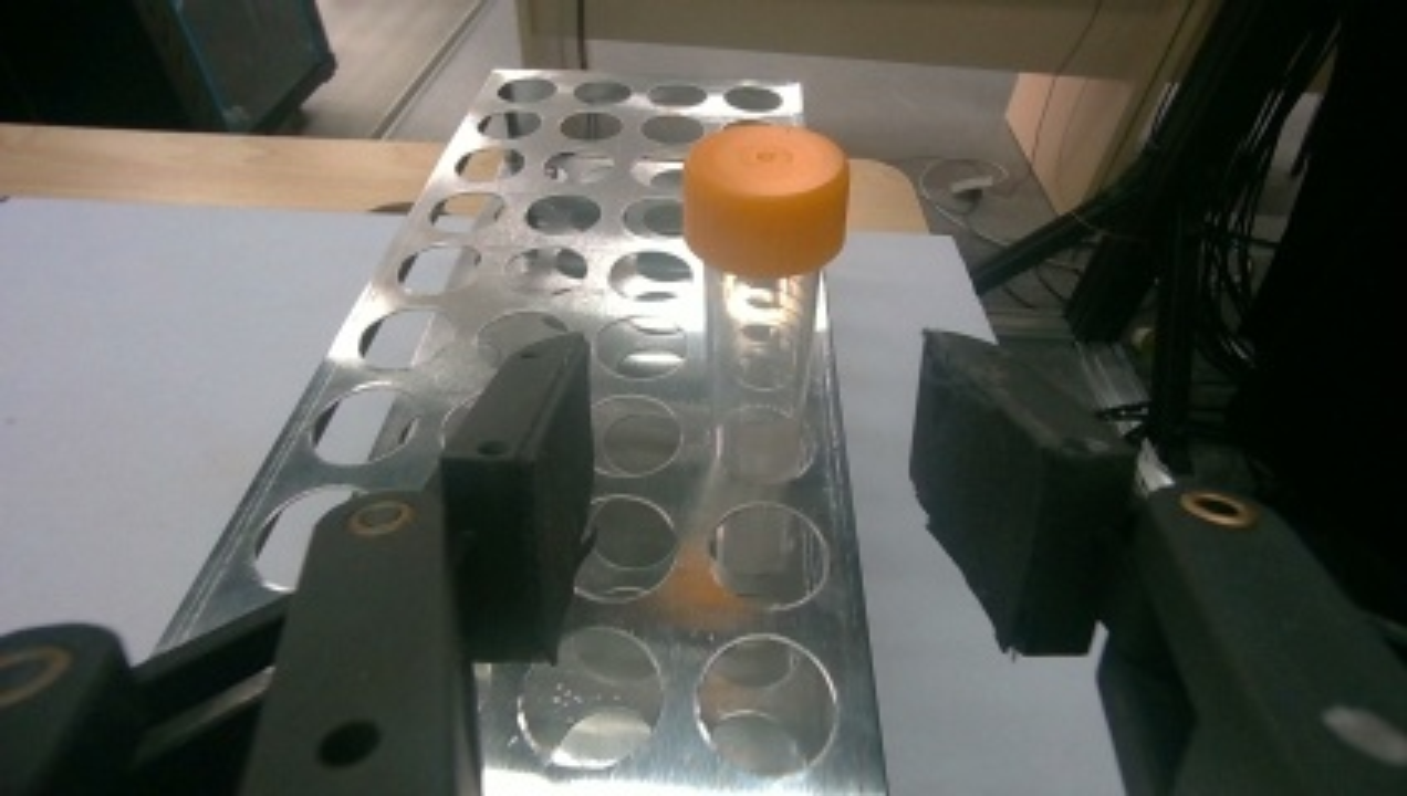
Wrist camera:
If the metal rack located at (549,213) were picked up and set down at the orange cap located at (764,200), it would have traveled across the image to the right.
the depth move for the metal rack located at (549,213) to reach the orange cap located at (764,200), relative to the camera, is closer
